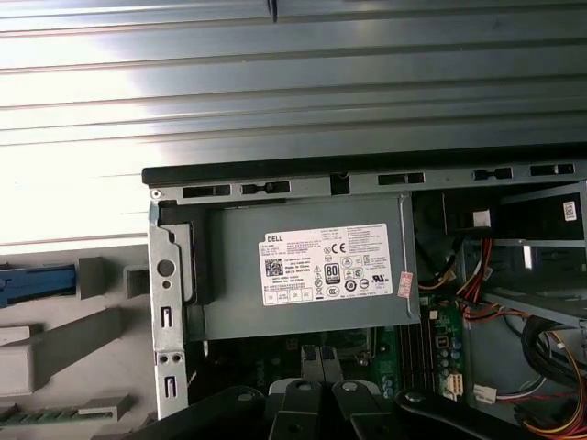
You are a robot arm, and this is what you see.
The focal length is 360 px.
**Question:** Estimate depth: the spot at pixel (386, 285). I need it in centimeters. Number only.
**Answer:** 21.6

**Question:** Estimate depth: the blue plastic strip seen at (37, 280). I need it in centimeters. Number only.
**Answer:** 27.5

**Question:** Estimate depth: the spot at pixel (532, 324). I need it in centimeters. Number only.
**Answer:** 31.1

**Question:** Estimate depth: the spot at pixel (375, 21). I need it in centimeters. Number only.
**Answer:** 38.5

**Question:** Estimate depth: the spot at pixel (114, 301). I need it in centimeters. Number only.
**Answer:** 36.0

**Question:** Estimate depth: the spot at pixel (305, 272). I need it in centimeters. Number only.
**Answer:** 21.5

